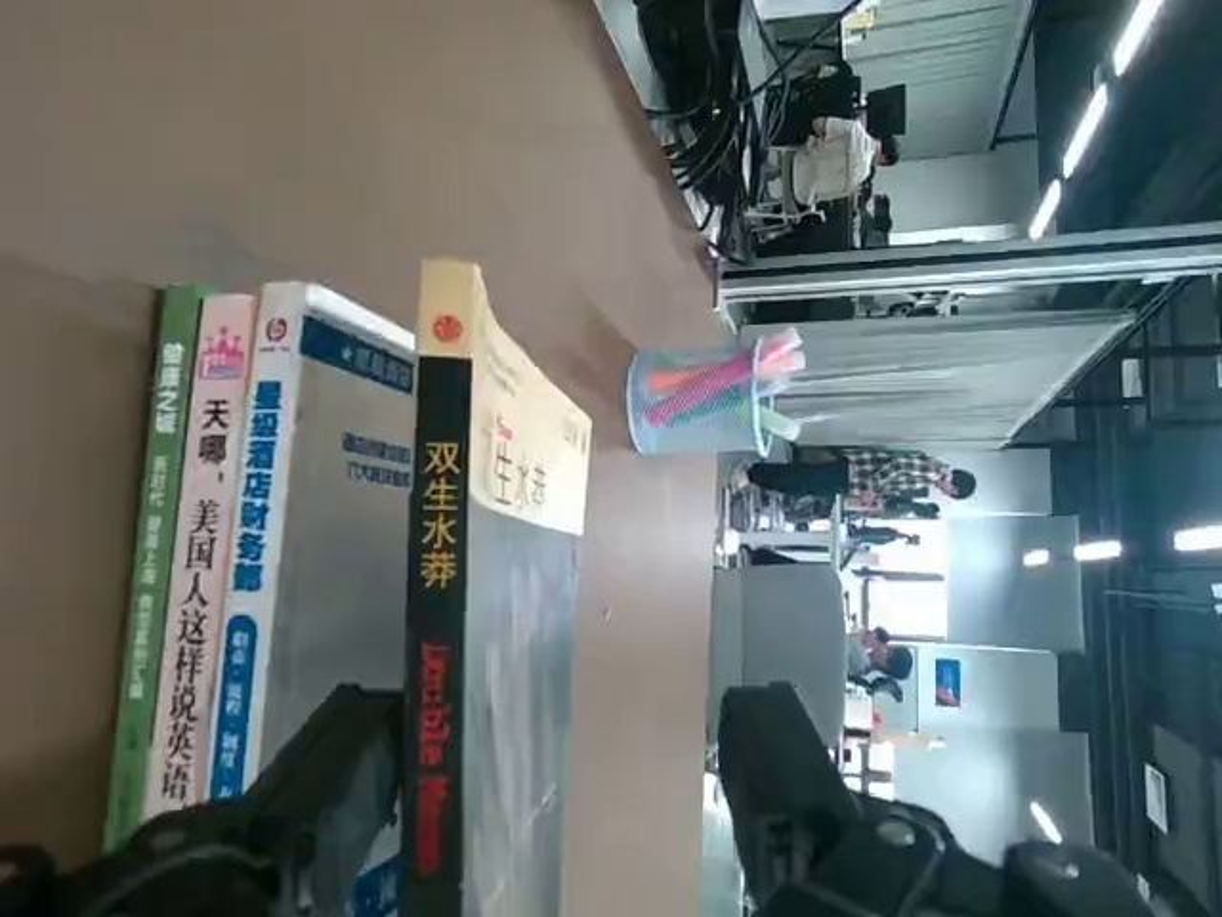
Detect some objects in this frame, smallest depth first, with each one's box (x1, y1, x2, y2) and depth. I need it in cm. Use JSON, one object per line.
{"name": "pink book", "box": [143, 294, 256, 820], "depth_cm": 16.7}
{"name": "white and blue book", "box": [210, 283, 414, 917], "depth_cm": 17.9}
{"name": "green book", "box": [103, 287, 204, 850], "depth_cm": 18.5}
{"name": "black computer monitor", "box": [865, 84, 907, 138], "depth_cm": 552.8}

